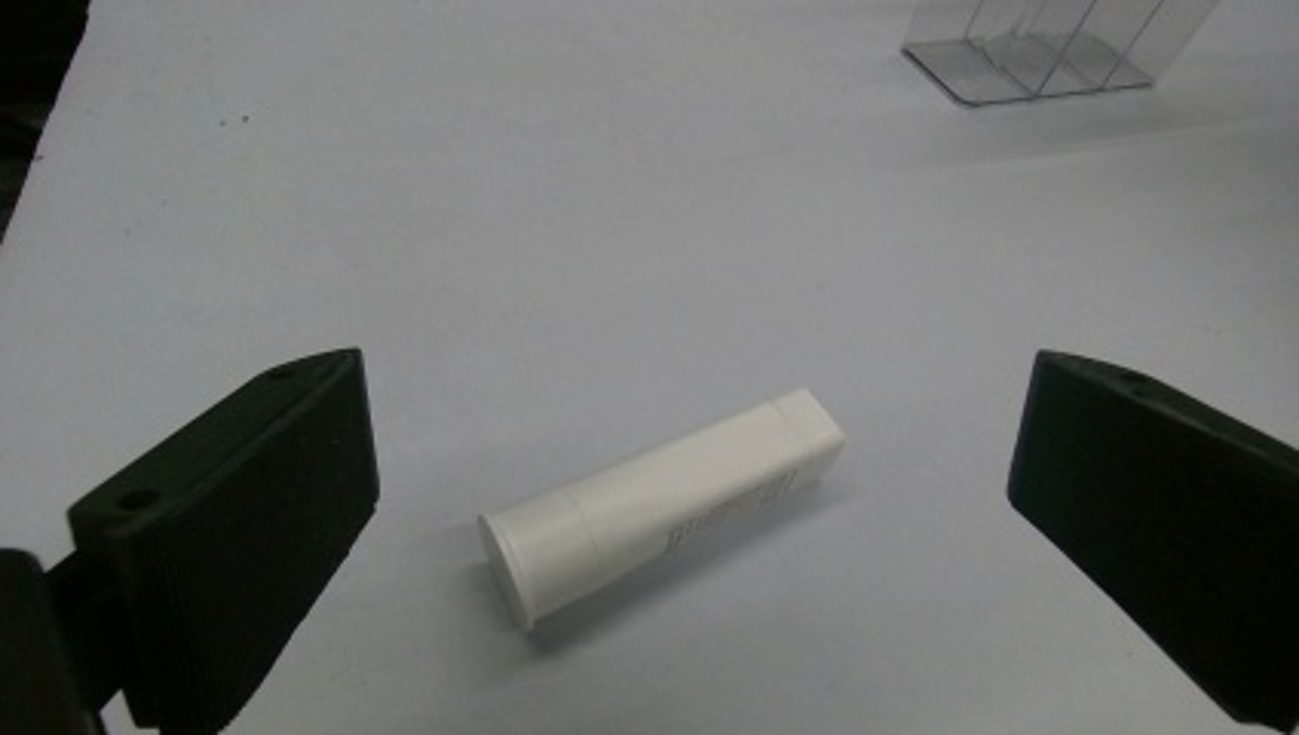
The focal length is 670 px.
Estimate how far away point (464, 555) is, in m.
0.160
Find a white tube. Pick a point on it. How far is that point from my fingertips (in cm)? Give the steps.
Where the fingertips would meet: pixel (709, 405), depth ≈ 11.2 cm
White tube: pixel (580, 534), depth ≈ 14.3 cm
Ahead = object depth - fingertip depth = 14.3 - 11.2 = 3.1 cm
Right of the fingertips ≈ -2.5 cm
Down from the fingertips ≈ 3.0 cm
Straight-line distance = √(ahead² + right² + down²) = √(3.1² + (-2.5)² + 3.0²) = 5.0 cm
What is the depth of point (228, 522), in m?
0.062
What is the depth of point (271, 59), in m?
0.277
